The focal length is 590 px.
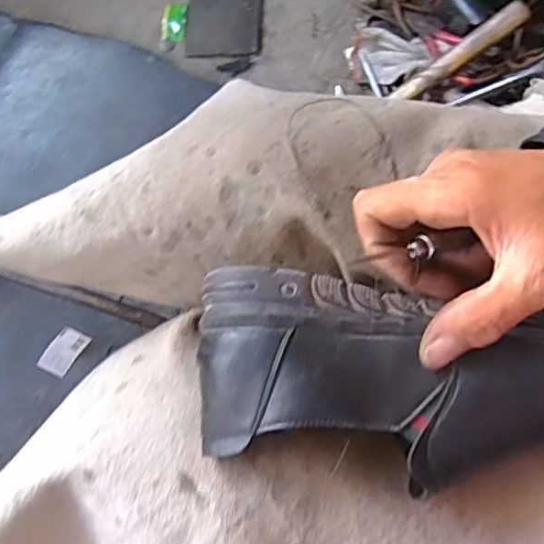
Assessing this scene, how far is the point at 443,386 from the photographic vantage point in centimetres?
27.6

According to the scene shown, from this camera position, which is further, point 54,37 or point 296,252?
point 54,37

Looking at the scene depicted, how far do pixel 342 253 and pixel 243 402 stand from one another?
0.316 feet

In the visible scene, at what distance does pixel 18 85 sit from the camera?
81.7 centimetres

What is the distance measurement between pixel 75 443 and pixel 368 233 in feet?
0.624

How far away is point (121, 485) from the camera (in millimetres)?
299

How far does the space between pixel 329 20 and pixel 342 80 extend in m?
0.096

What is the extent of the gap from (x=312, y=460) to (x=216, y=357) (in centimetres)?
7.2

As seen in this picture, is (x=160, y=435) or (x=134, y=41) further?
(x=134, y=41)

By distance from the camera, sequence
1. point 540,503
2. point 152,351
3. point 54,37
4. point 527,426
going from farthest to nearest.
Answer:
point 54,37
point 152,351
point 540,503
point 527,426

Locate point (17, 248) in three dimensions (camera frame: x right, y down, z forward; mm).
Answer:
(-164, -16, 376)

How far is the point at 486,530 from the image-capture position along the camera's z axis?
11.65 inches

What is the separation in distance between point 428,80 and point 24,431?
0.651 meters

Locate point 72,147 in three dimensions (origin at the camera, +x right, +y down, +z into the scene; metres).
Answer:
(-0.275, -0.172, 0.794)

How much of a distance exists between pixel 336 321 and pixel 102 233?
15.8cm

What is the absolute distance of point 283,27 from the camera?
32.55 inches

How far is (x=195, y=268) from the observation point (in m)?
0.349

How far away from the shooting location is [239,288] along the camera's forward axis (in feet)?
0.961

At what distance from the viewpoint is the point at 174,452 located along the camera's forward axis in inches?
11.93

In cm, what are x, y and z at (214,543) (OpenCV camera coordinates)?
(-2.7, 12.5, 28.6)

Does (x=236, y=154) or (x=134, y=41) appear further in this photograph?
(x=134, y=41)

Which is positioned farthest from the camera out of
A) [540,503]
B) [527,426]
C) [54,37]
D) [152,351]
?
[54,37]

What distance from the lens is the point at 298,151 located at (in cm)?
33.0
